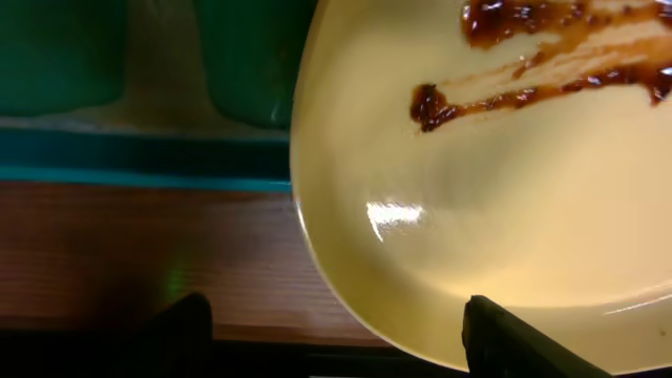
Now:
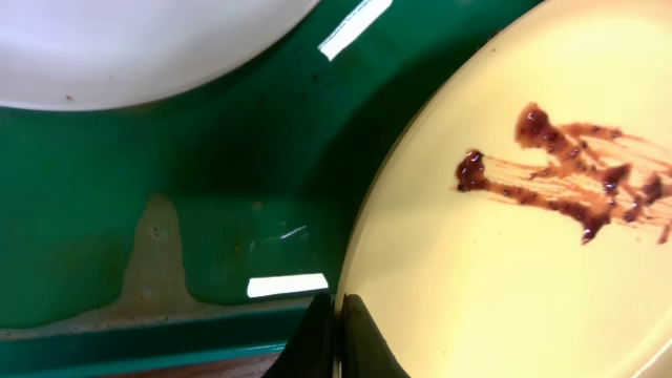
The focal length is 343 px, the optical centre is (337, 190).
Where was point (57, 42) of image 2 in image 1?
out of view
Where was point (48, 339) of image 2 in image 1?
[45, 133]
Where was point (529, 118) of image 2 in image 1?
moved
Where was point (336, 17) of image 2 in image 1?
out of view
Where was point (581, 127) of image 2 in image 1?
out of view
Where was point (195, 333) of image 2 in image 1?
[217, 155]
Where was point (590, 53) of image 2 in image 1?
out of view
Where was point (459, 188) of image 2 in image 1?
moved
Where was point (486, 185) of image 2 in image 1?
moved
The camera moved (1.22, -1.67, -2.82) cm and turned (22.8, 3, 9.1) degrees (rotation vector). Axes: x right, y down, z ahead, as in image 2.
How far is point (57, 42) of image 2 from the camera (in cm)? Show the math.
In image 1: out of view, so can't triangulate
Estimated depth ≈ 8.8 cm
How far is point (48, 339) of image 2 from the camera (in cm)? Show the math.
In image 1: (45, 133)
Lens distortion: small
Corrected for the turn = (45, 133) rotated by (-22.8, -3, -9.1) degrees = (4, 325)
Shift in x = 4 - 48 = -44 px
Pixels from centre = 4 - 337 = -333 px
Depth = (focal length * move right - pixels from centre * move ahead) / shift = (343 * 1.22 - (-333) * (-2.82)) / (-44) = (418.46 - 939.06) / (-44) = -520.6 / (-44) = 11.8 cm
